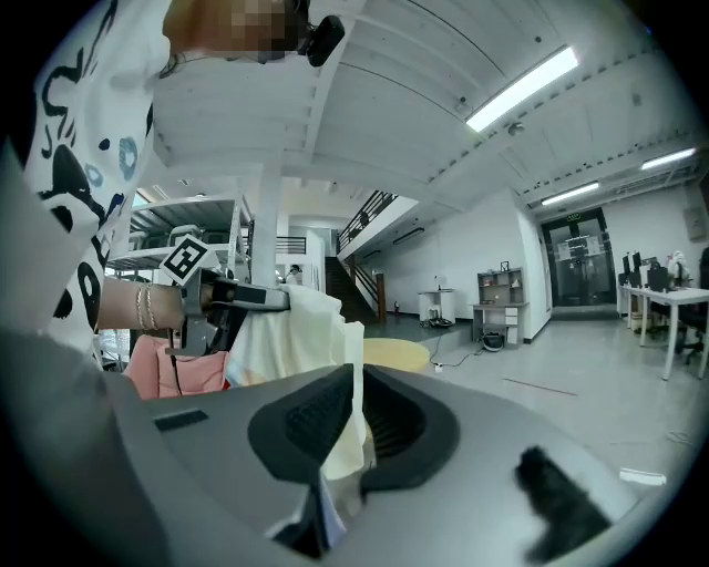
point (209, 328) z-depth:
0.6 feet
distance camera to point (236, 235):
3.5 feet
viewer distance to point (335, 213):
26.5 feet
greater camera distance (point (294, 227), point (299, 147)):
point (294, 227)
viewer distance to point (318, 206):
25.3 feet
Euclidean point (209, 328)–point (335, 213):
28.7 feet
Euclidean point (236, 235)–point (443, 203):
10.7 feet
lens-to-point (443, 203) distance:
9.2 feet
